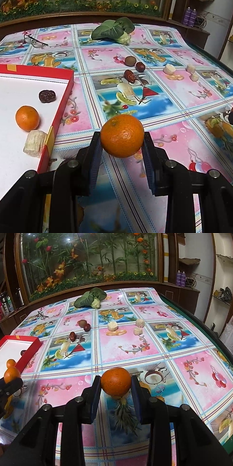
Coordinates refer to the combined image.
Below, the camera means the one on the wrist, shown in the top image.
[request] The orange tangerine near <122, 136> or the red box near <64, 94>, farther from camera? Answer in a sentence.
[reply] The more distant is the red box.
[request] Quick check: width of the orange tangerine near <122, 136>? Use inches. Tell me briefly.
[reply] About 1.2 inches across.
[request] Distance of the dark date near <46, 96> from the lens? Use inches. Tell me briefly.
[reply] Close to 7.4 inches.
